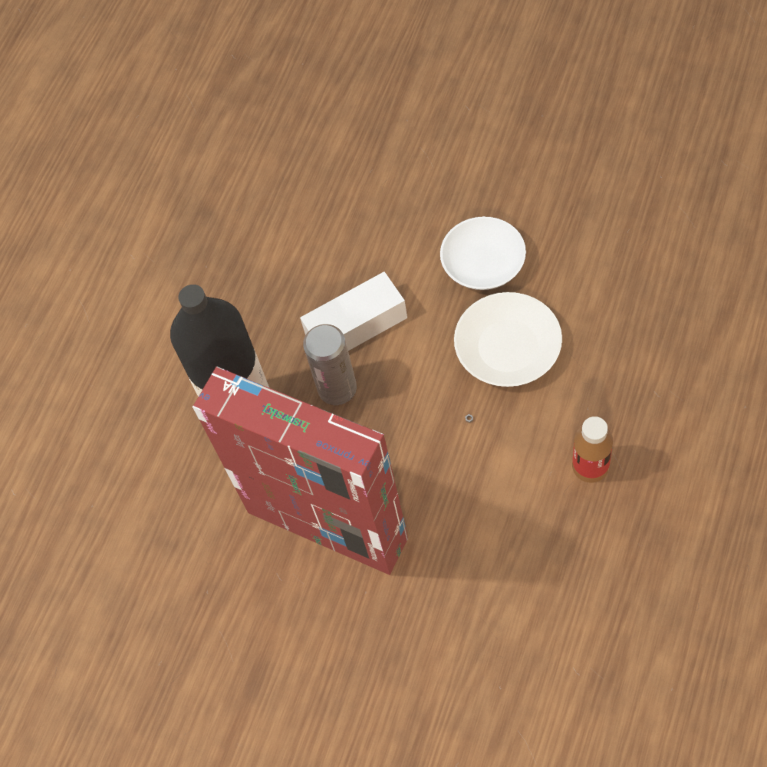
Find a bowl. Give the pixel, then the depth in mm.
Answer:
(482,253), 1810 mm

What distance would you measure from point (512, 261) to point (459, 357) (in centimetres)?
17.3

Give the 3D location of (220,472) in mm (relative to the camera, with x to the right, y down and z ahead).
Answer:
(-214, 116, 1701)

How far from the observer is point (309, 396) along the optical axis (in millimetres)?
1739

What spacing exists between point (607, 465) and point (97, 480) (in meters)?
0.665

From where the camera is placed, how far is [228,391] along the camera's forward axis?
139.5cm

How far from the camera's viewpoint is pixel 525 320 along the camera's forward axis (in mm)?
1752

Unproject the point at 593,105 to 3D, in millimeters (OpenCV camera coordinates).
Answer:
(310, -411, 1913)

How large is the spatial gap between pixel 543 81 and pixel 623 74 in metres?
0.120

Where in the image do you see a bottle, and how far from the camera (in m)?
[592,450], 1.567 m

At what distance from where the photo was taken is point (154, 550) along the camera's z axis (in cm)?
166.0

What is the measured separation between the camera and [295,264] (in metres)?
1.837

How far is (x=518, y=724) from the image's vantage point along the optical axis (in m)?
1.515

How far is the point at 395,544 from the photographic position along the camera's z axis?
62.19 inches

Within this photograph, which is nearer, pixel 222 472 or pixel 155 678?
pixel 155 678

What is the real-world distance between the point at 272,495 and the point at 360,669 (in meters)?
0.237

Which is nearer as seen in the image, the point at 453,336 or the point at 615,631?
the point at 615,631

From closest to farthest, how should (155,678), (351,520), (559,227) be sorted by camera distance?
(351,520), (155,678), (559,227)

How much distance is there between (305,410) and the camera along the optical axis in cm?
137.5
